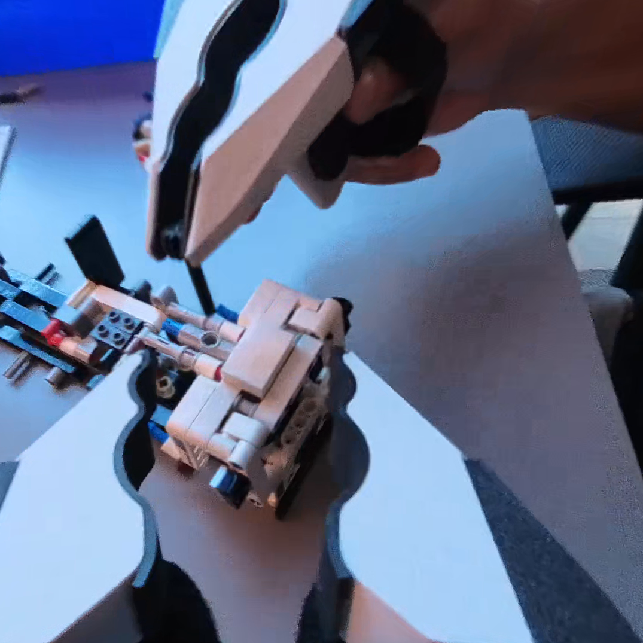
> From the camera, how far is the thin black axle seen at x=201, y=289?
Around 17.6 centimetres.
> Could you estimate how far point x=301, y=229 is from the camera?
Roughly 30.1 centimetres from the viewpoint.
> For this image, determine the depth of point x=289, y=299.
It's 18.3 centimetres away.
